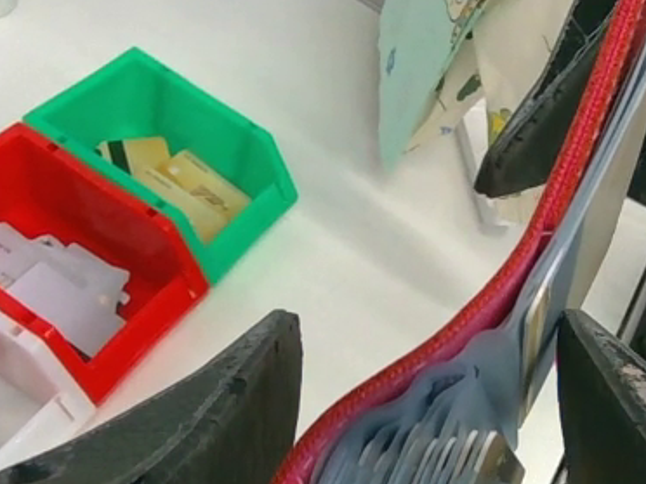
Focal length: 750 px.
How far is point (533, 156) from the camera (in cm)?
22.0
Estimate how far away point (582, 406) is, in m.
0.121
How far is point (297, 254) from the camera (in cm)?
65.1
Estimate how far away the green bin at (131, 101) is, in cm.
58.4
